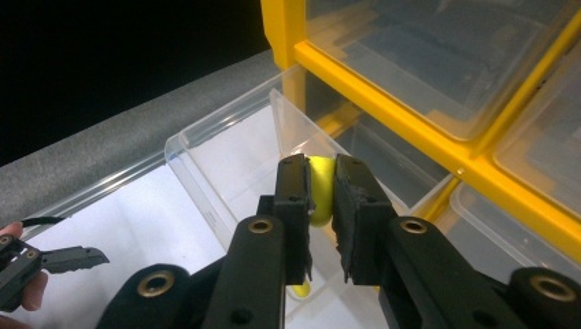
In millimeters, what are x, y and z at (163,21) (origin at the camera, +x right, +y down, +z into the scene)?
(-432, -490, 1014)

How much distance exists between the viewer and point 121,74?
1.07m

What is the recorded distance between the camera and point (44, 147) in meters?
1.11

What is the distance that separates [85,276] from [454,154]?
1.234 feet

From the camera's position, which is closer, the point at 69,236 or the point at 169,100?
the point at 69,236

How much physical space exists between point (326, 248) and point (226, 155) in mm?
184

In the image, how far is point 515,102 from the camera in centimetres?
10.4

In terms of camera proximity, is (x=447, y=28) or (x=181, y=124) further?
(x=181, y=124)

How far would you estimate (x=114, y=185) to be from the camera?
121.4 cm

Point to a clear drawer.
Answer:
(226, 161)

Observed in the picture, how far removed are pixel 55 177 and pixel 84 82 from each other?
433 millimetres

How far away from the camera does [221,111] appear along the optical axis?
0.595 feet

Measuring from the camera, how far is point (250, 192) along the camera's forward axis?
37.4 cm

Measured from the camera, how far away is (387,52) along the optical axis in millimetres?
143

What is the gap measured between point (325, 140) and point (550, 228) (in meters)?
0.11

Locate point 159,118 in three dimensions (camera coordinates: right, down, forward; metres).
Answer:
(-0.532, -0.186, 1.212)

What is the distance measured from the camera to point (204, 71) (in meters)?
1.27

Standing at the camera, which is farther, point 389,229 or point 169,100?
point 169,100
